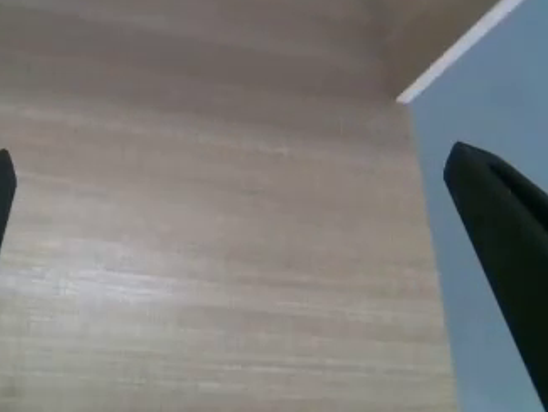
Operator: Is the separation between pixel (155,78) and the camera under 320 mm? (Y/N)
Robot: N
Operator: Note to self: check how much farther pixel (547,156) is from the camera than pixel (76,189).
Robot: 1373 mm
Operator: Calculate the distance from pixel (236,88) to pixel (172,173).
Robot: 108 mm
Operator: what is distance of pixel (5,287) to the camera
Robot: 342 mm
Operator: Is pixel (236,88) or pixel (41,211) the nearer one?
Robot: Pixel (41,211)
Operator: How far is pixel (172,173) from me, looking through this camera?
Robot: 426 mm
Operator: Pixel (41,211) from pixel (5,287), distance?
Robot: 59 mm
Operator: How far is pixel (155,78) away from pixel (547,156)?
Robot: 1587 mm
